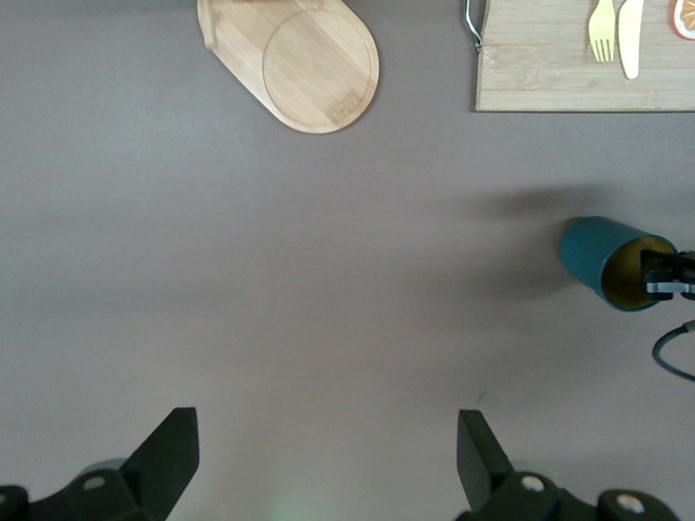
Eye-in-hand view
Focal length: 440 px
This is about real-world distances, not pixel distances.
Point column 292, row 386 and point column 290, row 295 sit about 12.7 centimeters from each other.
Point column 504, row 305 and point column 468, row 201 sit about 13.9 centimeters from each other.
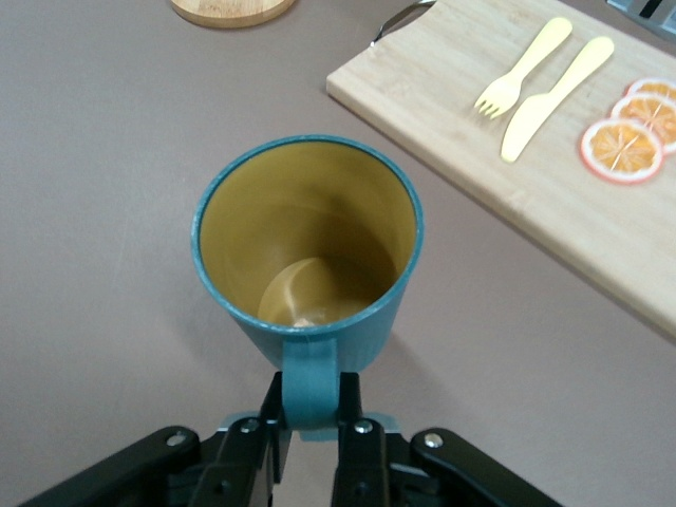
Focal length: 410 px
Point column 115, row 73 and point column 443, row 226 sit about 32.2 centimeters from each other.
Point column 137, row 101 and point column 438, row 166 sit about 26.3 centimeters from each other.
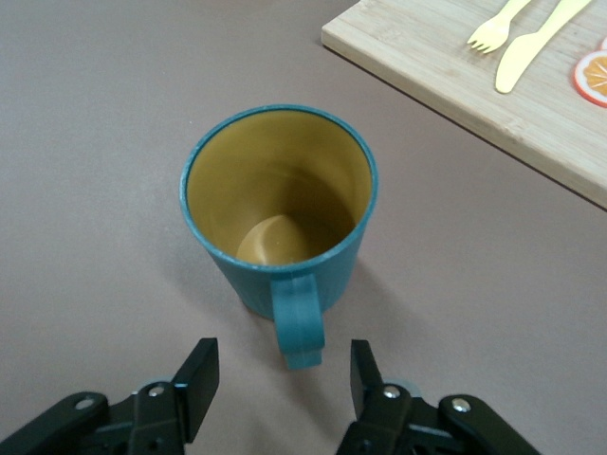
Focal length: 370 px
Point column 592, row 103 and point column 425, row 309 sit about 21.3 centimeters from each other.
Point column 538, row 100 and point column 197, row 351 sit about 30.0 centimeters from each other.
